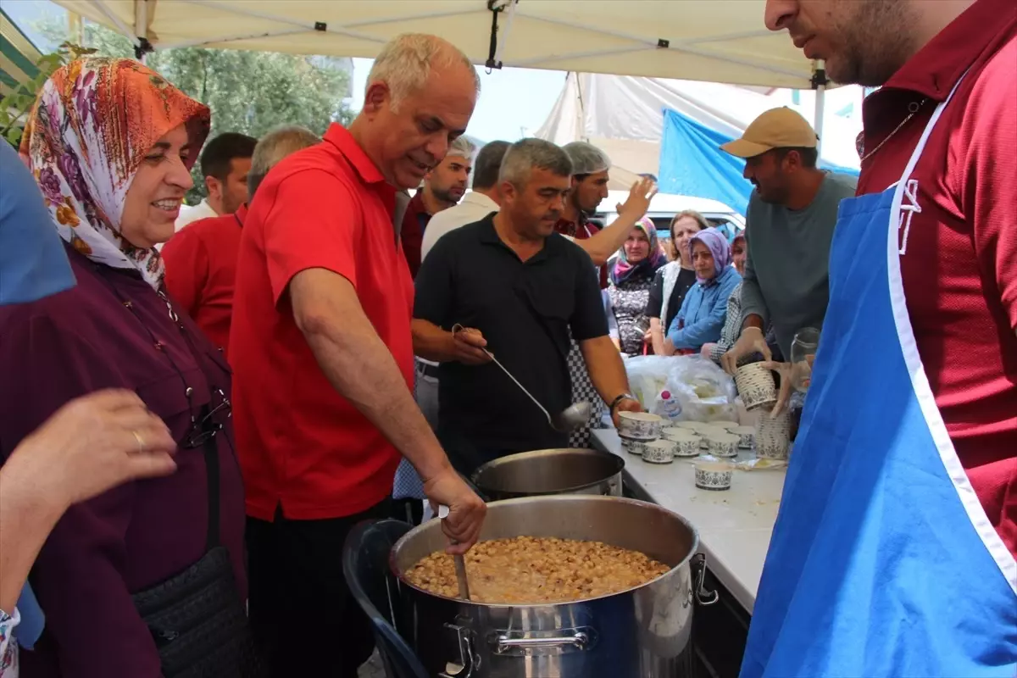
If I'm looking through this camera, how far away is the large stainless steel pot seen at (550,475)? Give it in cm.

about 259.7 cm

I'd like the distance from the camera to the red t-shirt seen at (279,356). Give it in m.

about 2.166 m

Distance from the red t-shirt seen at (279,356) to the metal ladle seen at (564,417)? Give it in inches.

about 34.4 in

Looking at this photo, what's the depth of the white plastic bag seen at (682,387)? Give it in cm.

about 313.0 cm

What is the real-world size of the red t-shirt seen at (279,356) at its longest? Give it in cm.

about 77.7 cm

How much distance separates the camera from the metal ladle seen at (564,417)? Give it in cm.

about 279.3 cm

